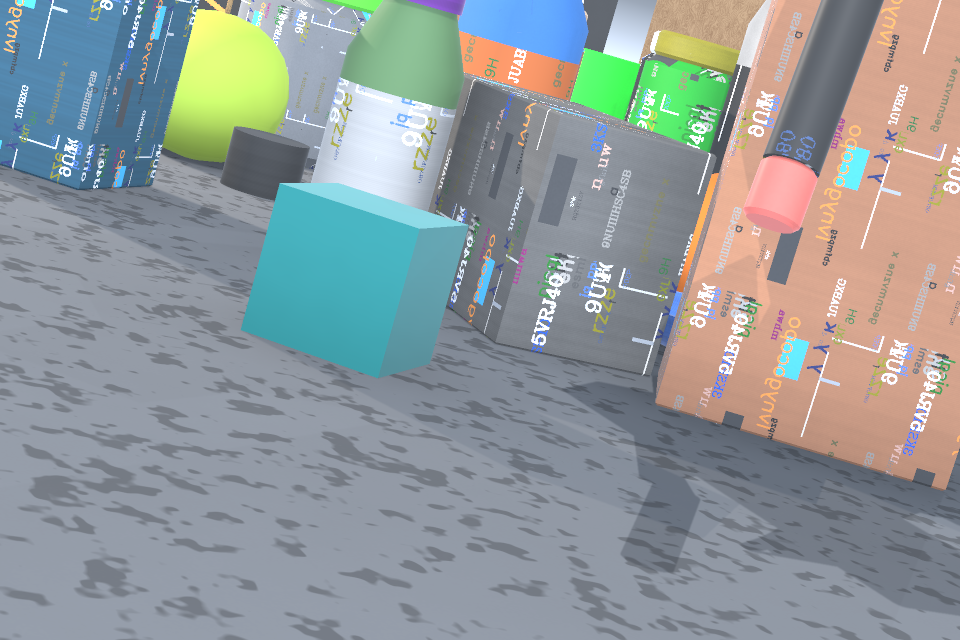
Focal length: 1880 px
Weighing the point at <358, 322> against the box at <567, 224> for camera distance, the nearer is the point at <358, 322>.
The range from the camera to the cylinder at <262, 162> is 83.0cm.
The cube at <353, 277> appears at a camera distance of 52.8cm.
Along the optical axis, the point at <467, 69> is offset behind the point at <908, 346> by 24.8cm.
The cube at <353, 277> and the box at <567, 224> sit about 12.4cm from each other.
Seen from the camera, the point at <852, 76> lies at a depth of 37.3cm.
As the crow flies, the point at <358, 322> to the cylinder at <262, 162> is 31.5cm.
